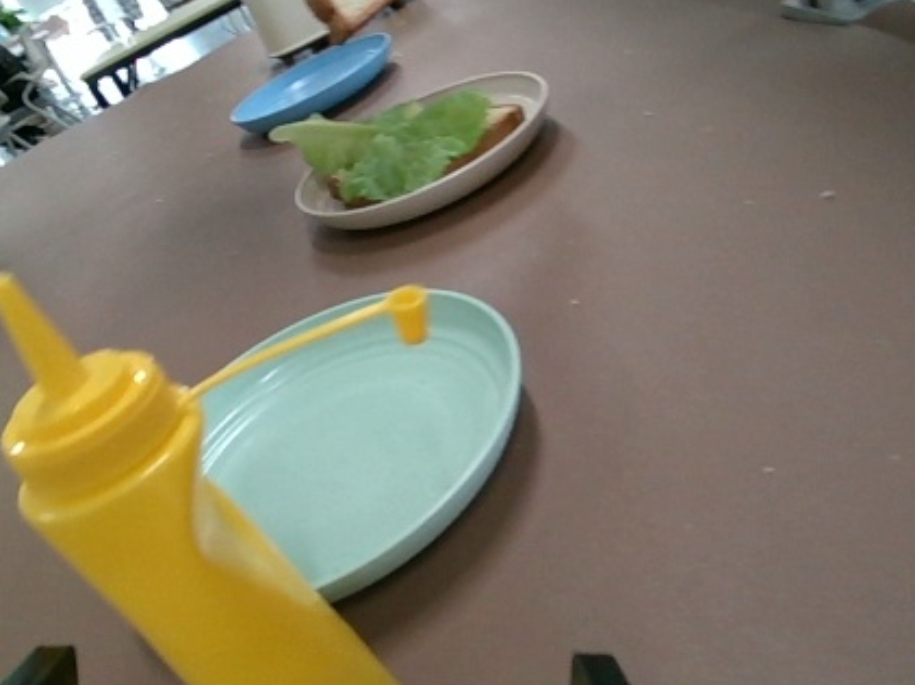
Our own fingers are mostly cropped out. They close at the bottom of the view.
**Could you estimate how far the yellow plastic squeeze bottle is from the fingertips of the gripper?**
67 mm.

